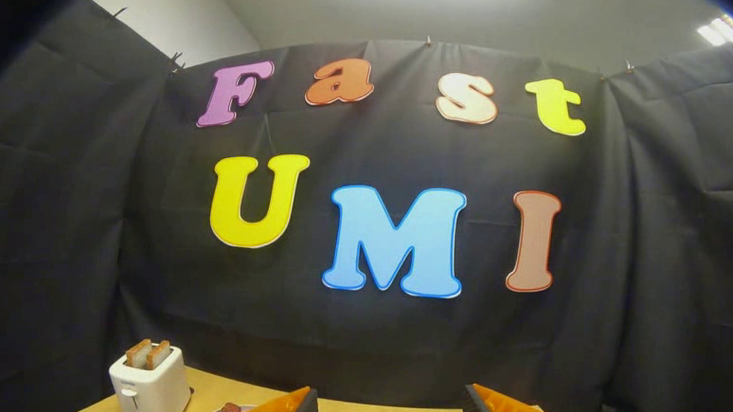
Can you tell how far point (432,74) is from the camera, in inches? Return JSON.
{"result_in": 24.0}

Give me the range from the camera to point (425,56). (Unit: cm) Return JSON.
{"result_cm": 61.7}

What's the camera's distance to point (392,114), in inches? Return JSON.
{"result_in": 23.5}

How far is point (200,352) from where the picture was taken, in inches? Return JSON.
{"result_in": 20.9}

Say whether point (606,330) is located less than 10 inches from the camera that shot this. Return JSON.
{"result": false}

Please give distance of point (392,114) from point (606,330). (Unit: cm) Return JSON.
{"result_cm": 65.0}

